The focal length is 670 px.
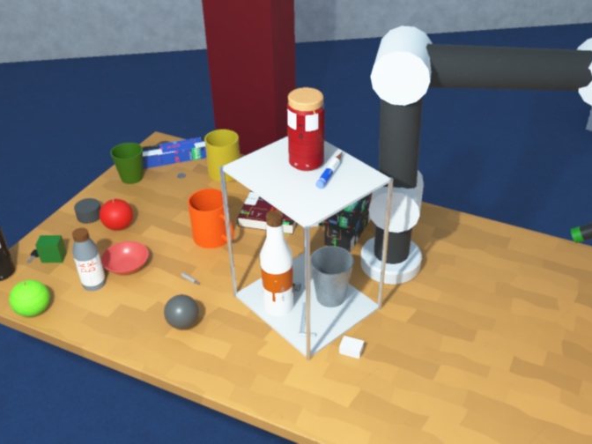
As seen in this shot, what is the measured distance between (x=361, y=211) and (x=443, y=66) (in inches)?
17.10

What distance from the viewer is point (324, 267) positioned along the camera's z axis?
4.457 ft

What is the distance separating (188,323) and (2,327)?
1289 millimetres

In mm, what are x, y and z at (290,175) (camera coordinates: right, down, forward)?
(-10, -80, 1162)

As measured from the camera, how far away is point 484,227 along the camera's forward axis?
1.542m

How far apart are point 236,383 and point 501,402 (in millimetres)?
471

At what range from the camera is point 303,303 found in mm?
1346

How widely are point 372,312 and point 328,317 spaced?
90mm

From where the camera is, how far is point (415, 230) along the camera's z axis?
1539 mm

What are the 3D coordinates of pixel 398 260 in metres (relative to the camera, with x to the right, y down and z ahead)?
(0.214, 0.080, 1.394)

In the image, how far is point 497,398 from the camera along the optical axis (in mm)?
1172

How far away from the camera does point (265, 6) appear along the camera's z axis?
2327 mm

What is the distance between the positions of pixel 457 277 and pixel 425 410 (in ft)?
1.164

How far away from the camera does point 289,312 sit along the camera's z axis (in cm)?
133.5

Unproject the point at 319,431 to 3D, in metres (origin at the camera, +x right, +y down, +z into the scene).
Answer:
(0.040, 0.352, 1.130)

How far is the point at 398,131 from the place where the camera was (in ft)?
3.939

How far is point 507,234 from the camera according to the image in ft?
4.989

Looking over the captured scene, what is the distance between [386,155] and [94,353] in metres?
0.660
